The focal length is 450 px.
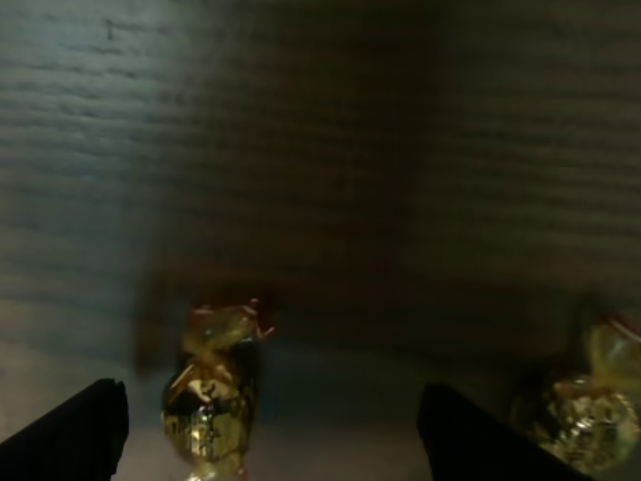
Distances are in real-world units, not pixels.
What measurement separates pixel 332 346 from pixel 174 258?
0.041 metres

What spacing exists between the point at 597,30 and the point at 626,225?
4.0 centimetres

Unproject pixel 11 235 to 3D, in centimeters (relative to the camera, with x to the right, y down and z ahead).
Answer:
(-6.4, -0.1, 8.7)

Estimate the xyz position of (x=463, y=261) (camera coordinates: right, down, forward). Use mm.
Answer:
(30, 4, 100)

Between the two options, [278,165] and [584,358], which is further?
[584,358]

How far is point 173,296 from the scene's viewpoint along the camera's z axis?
0.096 meters

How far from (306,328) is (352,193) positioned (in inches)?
1.28

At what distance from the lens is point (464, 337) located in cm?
10.6

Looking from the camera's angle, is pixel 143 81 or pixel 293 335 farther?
pixel 293 335

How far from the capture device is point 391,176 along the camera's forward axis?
92mm

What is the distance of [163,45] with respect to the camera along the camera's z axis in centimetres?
7.9

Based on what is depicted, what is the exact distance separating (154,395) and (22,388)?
0.104ft

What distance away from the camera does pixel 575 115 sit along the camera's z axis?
3.60 inches

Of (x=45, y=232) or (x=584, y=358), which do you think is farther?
(x=584, y=358)

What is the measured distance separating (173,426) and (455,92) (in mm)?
87

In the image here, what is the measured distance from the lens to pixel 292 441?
0.369 feet

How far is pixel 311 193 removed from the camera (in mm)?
91

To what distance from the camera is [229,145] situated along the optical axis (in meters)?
0.086

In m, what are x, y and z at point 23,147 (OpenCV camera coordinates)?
(-0.058, -0.018, 0.082)

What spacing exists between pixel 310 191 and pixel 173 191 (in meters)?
0.028

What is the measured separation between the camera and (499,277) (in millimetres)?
102
